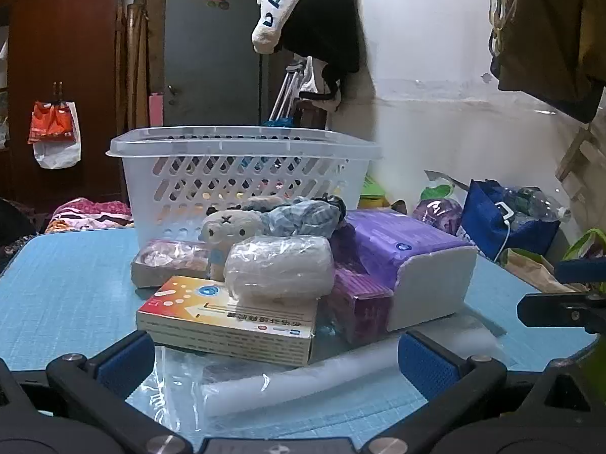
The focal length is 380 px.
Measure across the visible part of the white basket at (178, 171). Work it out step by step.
True span ≈ 26.4 cm
Edge pixels: (128, 189), (380, 154)
Span in pixels = √((380 − 128)² + (189 − 154)²) = 254 px
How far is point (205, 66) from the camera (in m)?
2.558
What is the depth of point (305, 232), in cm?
30.1
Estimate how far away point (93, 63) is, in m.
2.019
